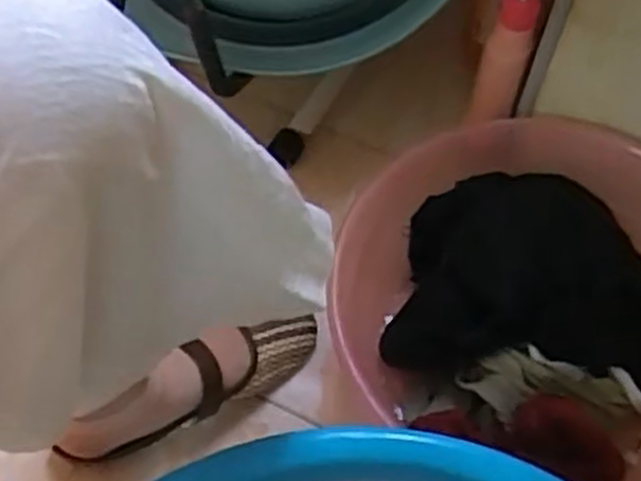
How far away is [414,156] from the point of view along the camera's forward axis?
0.72 metres

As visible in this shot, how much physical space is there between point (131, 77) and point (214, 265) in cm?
13.2

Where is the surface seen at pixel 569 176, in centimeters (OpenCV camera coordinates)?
(22.2, -5.7, 73.1)

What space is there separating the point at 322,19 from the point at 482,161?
190 millimetres

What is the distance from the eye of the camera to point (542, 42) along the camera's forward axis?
0.75 metres

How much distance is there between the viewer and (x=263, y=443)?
538 mm

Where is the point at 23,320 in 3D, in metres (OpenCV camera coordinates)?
(-0.116, 0.031, 0.322)

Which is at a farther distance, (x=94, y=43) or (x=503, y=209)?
(x=503, y=209)

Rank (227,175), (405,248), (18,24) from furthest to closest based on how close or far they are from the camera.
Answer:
1. (405,248)
2. (227,175)
3. (18,24)

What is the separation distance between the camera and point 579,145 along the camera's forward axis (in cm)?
71.4

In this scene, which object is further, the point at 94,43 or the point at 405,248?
the point at 405,248

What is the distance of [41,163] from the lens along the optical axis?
284 mm

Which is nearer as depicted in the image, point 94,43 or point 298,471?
point 94,43

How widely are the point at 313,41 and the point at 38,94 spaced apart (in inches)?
18.86

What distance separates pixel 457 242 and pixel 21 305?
493mm

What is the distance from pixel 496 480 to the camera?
1.744ft

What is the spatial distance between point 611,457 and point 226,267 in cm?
38.5

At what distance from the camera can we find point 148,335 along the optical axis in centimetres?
46.3

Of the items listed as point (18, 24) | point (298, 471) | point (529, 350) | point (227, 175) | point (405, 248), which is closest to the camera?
point (18, 24)

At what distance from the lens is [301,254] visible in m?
0.46

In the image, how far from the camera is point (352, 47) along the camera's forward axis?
740mm

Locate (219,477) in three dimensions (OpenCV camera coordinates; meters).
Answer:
(-0.064, 0.152, 0.525)

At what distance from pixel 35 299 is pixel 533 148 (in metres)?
0.52
